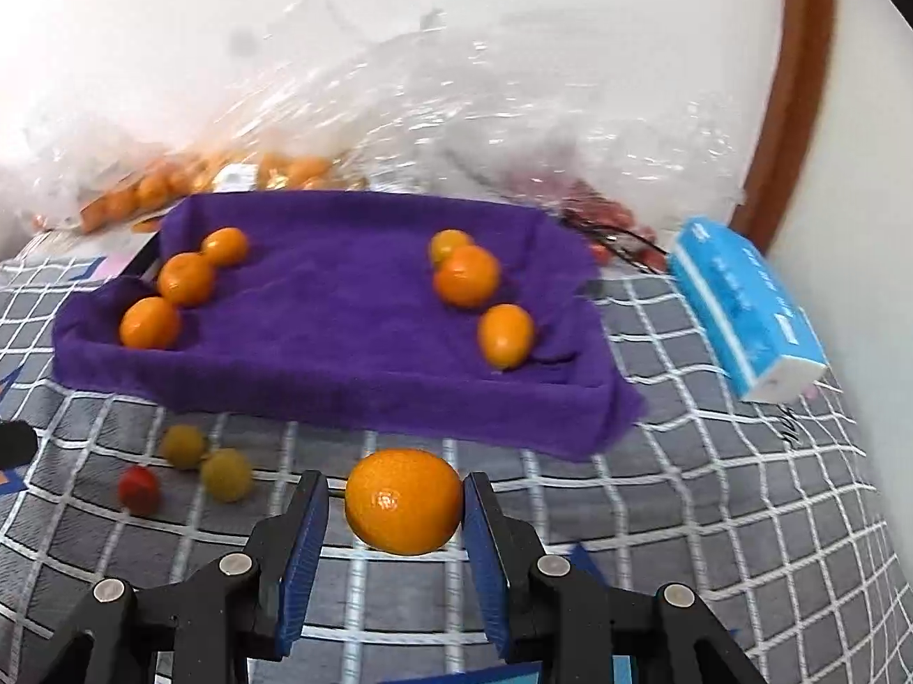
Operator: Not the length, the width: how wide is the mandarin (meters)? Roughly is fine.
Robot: 0.03
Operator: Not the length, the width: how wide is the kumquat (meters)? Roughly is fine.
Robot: 0.03
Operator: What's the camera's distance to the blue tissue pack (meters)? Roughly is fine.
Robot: 0.23
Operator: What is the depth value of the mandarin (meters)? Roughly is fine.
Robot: 0.11
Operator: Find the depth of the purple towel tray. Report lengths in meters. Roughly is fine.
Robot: 0.21
